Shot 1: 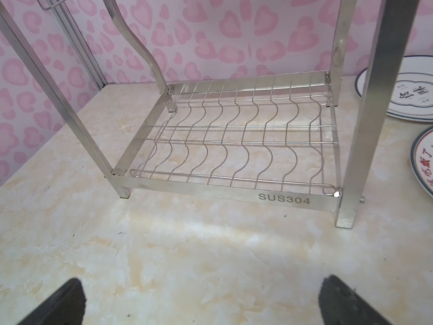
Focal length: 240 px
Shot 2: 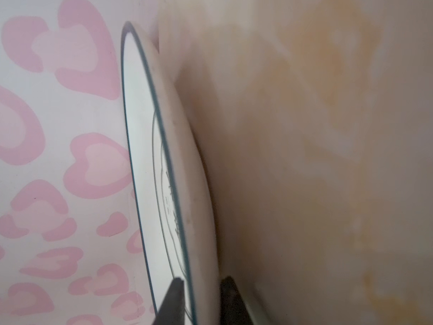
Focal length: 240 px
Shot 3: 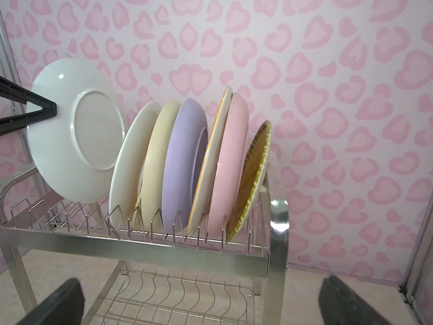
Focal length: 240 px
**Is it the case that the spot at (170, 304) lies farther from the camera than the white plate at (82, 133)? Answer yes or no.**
yes

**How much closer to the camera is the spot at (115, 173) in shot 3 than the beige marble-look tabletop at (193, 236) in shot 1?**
9.6 centimeters

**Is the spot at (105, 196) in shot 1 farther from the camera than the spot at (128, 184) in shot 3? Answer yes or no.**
yes

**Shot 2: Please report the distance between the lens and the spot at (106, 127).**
~21.2 centimeters

